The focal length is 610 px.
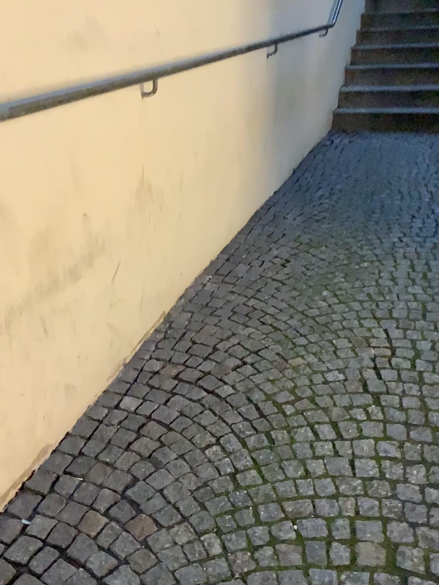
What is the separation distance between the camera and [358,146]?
191 inches

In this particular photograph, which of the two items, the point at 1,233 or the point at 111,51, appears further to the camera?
the point at 111,51

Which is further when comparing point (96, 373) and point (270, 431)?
point (96, 373)

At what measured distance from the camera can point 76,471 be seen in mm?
1546

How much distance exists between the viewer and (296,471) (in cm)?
154

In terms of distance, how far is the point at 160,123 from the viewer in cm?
215

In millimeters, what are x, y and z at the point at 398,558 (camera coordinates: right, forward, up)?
(373, 1293, -555)

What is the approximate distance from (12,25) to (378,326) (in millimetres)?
1540

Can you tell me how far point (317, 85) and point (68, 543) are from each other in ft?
14.1

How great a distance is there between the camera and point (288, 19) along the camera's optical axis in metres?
3.87

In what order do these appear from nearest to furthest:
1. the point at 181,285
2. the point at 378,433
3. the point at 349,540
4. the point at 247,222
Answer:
the point at 349,540 → the point at 378,433 → the point at 181,285 → the point at 247,222

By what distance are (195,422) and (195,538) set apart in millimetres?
416

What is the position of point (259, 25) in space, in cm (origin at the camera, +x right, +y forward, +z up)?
(20, 318, 138)

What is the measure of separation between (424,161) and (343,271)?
213 centimetres

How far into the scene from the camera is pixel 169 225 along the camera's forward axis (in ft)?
7.57

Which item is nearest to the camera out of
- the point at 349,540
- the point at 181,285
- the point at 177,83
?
the point at 349,540

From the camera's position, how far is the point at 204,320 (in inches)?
90.2

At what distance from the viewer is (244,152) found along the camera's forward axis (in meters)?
3.14

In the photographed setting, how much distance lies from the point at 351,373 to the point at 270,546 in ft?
2.50

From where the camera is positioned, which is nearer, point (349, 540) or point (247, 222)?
point (349, 540)

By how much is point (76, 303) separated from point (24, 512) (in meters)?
0.56

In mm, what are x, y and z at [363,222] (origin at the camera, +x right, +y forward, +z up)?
(764, 3280, 373)

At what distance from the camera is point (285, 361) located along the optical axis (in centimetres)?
203
